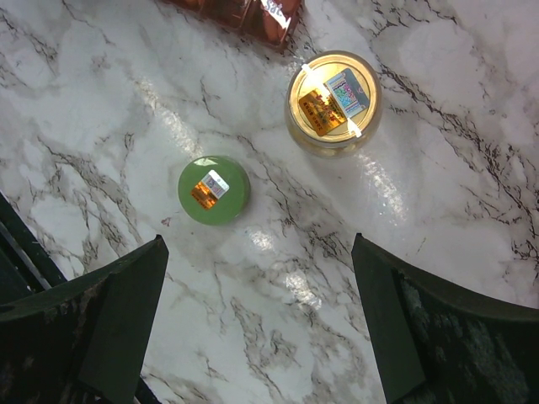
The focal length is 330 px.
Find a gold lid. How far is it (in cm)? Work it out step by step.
Pixel: (326, 65)
Opposite edges: (299, 126), (373, 68)
Size in the image = √((373 - 299)² + (126 - 68)²) = 94 px
Real size ≈ 3.8 cm
Depth = focal length · real size / size in the image = 330 · 3.8 / 94 = 13.3 cm
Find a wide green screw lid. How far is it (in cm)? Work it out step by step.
Pixel: (214, 187)
Opposite edges: (178, 190), (249, 190)
Size in the image = 249 - 178 = 71 px
Real size ≈ 5.1 cm
Depth = focal length · real size / size in the image = 330 · 5.1 / 71 = 23.7 cm
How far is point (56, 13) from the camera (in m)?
0.248
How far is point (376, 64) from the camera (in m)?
0.221
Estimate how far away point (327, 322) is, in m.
0.253
